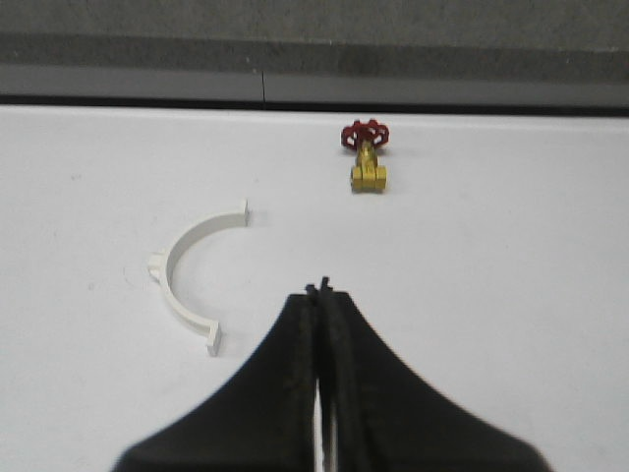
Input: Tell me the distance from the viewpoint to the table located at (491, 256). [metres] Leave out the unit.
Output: 0.446
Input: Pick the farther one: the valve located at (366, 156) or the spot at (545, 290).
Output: valve located at (366, 156)
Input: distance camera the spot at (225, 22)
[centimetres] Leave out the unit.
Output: 52.1
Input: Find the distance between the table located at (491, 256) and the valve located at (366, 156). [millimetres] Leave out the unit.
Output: 154
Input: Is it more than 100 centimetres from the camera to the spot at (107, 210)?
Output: No.
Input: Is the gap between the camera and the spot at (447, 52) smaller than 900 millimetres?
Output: Yes.
